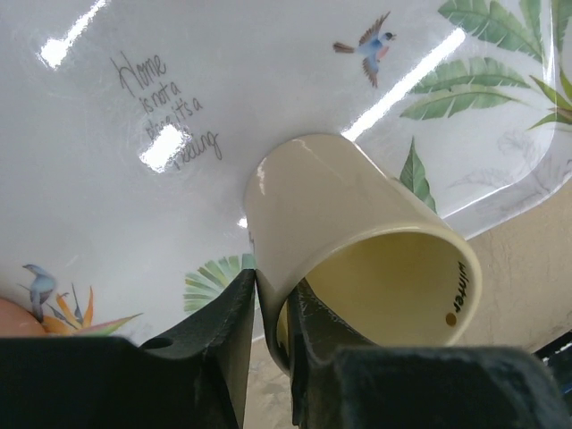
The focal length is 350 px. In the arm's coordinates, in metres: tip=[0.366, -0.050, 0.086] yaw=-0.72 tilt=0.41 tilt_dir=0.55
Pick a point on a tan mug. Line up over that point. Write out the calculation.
Tan mug: at (334, 222)
Where the gripper would land: (271, 275)
Gap right in the picture ≈ 0.021 m
Gap up in the picture ≈ 0.032 m
Picture right, in the arm's axes = (cos(yaw), sin(yaw)) = (cos(-0.72), sin(-0.72)) = (0.752, -0.659)
Picture up, in the arm's axes = (-sin(yaw), cos(yaw)) = (0.659, 0.752)
Move = gap right × picture right + gap up × picture up = 0.021 × (0.752, -0.659) + 0.032 × (0.659, 0.752) = (0.037, 0.010) m
Target = tip + move = (0.366, -0.050) + (0.037, 0.010) = (0.403, -0.040) m
Distance to move = √(0.037² + 0.010²) = 0.038 m
Lined up before moving (within 0.02 m)? 0.038 ≥ 0.02, so no
